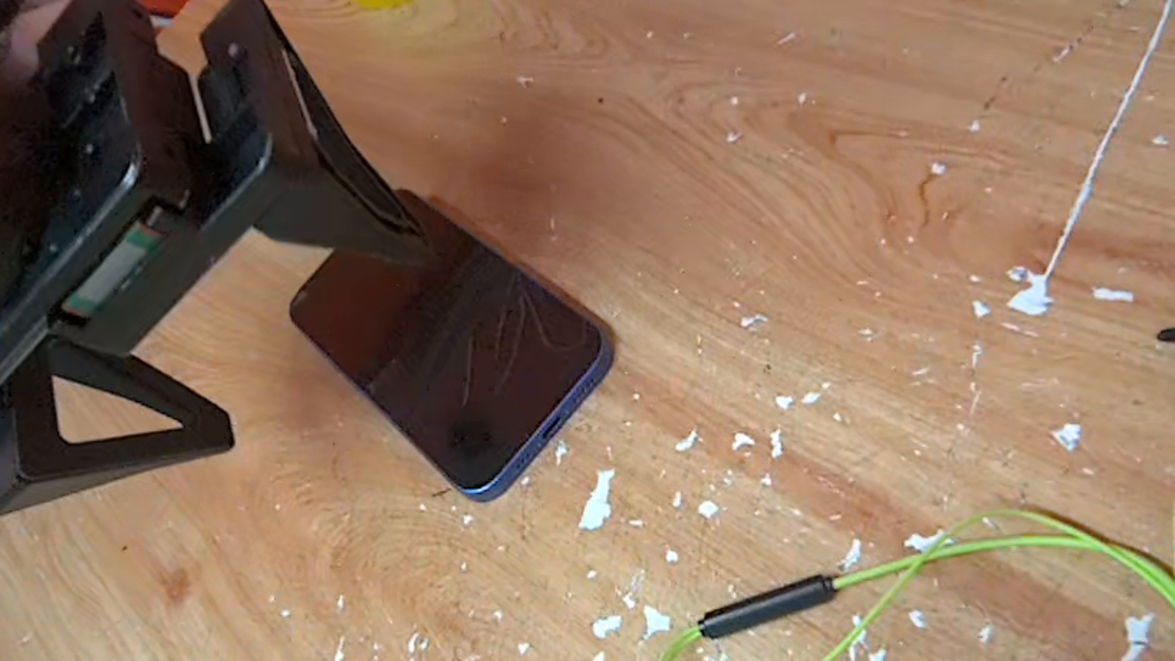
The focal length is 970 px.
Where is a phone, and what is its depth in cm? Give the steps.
Location: (458, 342)
Endpoints: (380, 410), (521, 270)
Span in the image = √((521 − 380)² + (410 − 270)²) = 199 px
Physical span ≈ 7.2 cm
Distance = focal length × physical span / span in the image = 970 × 7.2 / 199 = 35.1 cm
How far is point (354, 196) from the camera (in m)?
0.268
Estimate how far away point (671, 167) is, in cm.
36.8
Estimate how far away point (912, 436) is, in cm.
27.4
